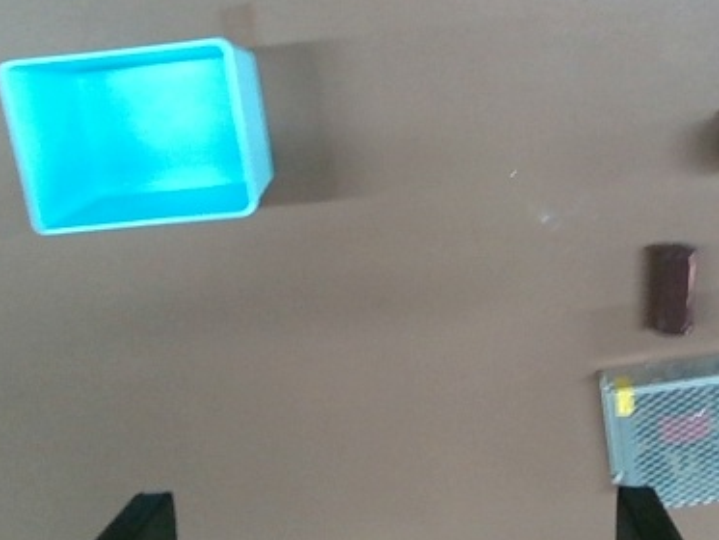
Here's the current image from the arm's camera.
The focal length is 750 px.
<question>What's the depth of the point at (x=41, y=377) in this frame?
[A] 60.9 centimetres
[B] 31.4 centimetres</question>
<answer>A</answer>
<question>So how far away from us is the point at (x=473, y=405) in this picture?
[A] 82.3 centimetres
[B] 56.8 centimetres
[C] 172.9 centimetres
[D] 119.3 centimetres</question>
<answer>B</answer>
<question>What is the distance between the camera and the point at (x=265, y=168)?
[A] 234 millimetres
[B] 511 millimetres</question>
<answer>B</answer>
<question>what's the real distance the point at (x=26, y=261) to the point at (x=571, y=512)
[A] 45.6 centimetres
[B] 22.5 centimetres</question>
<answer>A</answer>
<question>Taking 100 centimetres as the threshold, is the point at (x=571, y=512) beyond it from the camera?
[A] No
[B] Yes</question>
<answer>A</answer>
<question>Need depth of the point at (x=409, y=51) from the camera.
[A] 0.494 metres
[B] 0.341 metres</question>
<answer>A</answer>
